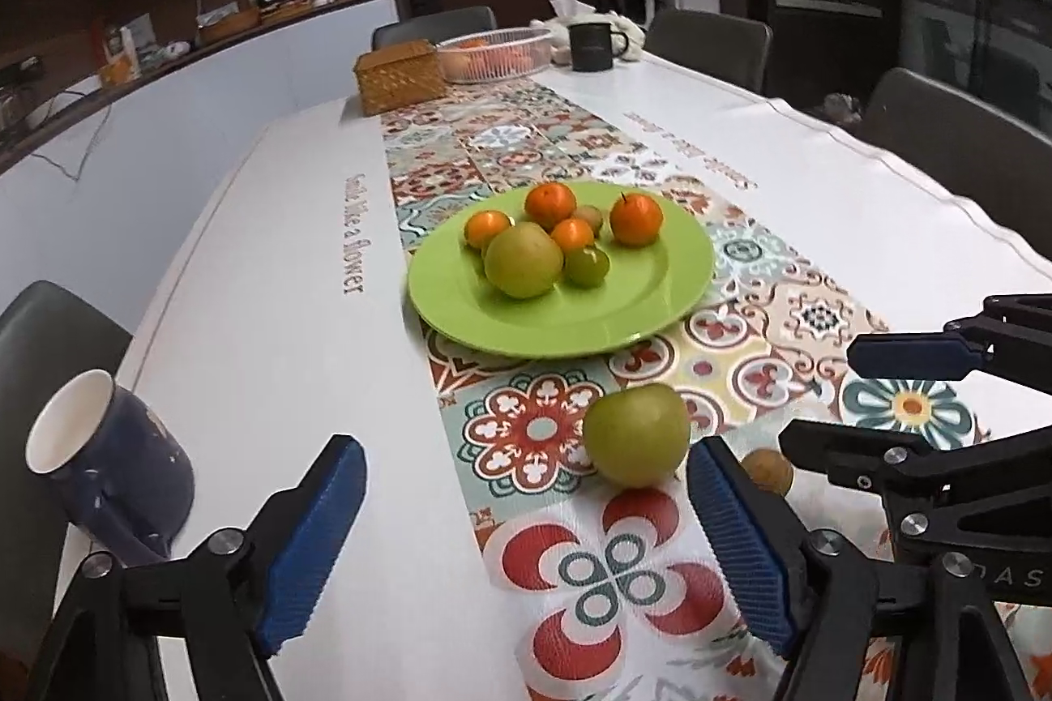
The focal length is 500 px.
[request] Taking horizontal pixel position as a number rising toward the right, does the dark blue mug score lower than the loose green apple at (638, 435)?
A. no
B. yes
[reply] B. yes
[request] Were the dark blue mug and the loose green apple at (638, 435) swapped, would the camera then see the loose green apple at (638, 435) to the left or right of the dark blue mug?
A. right
B. left
[reply] B. left
[request] Moving straight at a fixed speed, which of the small green fruit at (585, 265) or the dark blue mug would take the camera fewer seconds to touch?
A. the dark blue mug
B. the small green fruit
[reply] A. the dark blue mug
[request] If a point cloud filter discards everything nearer than a cutoff distance, which of the larger green apple at (523, 261) or the dark blue mug could survive while the other is cut?
A. the dark blue mug
B. the larger green apple
[reply] B. the larger green apple
